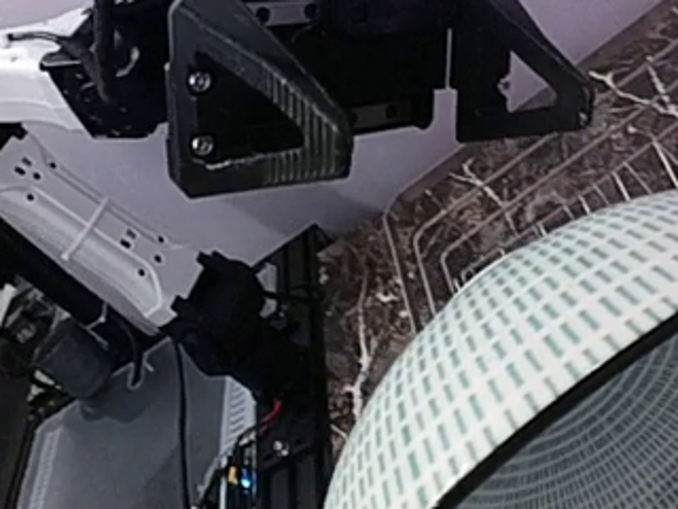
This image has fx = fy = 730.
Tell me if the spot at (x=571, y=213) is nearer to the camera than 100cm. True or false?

True.

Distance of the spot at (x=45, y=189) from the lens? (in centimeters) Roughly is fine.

About 55cm.

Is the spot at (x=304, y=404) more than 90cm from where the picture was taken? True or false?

False.

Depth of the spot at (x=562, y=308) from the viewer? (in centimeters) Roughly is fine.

About 7cm.

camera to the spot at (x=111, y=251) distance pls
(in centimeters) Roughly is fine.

About 57cm.

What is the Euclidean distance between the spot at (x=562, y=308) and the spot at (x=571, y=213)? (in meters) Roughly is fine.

About 0.54m.

